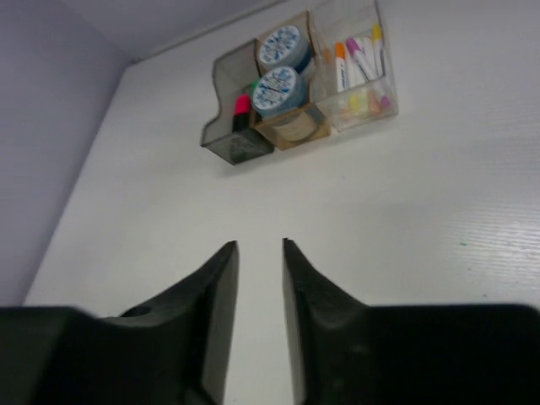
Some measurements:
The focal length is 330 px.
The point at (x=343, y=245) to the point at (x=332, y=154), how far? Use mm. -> 114 millimeters
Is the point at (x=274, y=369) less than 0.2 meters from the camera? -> Nope
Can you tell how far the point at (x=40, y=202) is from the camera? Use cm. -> 73.6 centimeters
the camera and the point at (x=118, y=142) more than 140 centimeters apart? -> Nope
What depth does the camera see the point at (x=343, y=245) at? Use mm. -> 343 millimeters
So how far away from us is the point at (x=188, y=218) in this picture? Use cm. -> 49.7 centimeters
